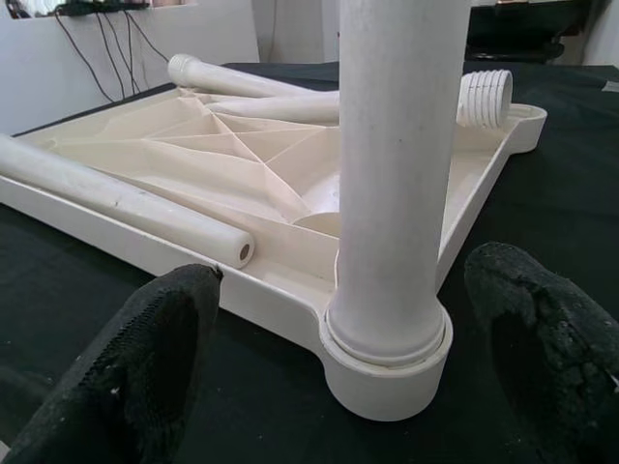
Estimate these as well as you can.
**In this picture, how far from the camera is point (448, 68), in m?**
Maybe 0.108 m.

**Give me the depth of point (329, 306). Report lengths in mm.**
Around 163 mm.

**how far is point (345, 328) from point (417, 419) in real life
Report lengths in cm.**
They're about 5.6 cm apart.

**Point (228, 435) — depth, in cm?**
I'd say 17.0 cm.

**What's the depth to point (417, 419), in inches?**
I'd say 6.6 in.

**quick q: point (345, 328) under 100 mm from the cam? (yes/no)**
no

